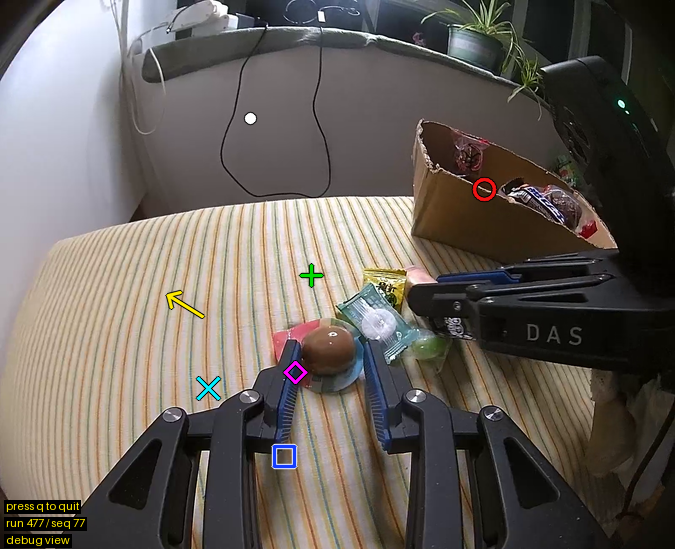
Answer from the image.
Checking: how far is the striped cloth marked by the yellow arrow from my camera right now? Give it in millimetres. 141 millimetres
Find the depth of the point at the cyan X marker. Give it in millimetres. 110 millimetres
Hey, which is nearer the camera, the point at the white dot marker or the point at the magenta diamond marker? the point at the magenta diamond marker
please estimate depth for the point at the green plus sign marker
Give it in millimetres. 165 millimetres
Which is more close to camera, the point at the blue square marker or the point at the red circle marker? the point at the blue square marker
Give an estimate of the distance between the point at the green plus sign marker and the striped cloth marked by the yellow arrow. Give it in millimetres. 95 millimetres
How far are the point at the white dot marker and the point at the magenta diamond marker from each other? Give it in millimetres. 460 millimetres
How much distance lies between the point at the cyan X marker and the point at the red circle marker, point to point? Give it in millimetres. 204 millimetres
